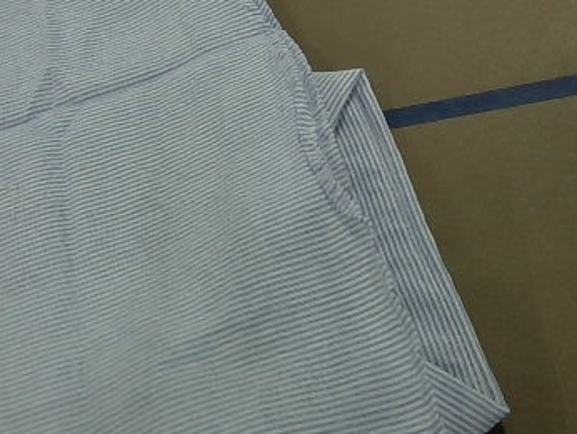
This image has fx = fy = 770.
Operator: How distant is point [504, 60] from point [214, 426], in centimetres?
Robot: Somewhere around 19.9 centimetres.
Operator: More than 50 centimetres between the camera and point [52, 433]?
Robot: nope
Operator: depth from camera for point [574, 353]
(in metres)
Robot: Its depth is about 0.288 metres.
